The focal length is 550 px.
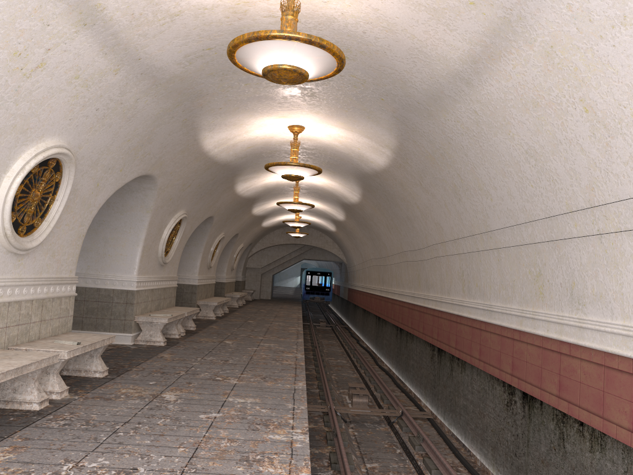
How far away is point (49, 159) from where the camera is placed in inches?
235

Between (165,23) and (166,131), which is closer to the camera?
(165,23)

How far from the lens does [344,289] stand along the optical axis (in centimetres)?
3171

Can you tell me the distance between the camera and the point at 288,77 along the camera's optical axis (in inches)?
180

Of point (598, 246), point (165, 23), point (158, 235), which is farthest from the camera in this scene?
point (158, 235)

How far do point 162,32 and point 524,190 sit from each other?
158 inches

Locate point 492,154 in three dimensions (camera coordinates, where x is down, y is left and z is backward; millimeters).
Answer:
(-918, -1957, -6101)

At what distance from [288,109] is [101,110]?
3296mm

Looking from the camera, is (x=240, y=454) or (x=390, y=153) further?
(x=390, y=153)

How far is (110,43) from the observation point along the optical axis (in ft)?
16.4

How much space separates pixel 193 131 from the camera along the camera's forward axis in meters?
8.33

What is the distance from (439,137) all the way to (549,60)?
286 cm

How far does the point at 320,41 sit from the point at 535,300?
12.2 ft

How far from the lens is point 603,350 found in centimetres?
463

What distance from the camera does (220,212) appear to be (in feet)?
49.4

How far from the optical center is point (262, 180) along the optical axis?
14.2 m

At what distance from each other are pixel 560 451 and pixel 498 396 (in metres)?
1.75

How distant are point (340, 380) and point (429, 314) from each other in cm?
401

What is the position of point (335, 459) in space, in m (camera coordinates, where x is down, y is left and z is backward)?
(2.92, -0.26, -7.21)

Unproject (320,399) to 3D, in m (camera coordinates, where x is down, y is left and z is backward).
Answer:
(3.26, -0.08, -11.03)

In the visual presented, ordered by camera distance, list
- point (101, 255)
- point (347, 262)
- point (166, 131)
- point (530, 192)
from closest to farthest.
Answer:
point (530, 192) → point (166, 131) → point (101, 255) → point (347, 262)

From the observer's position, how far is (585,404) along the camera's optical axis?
193 inches

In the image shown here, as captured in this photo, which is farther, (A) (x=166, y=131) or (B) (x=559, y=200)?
(A) (x=166, y=131)
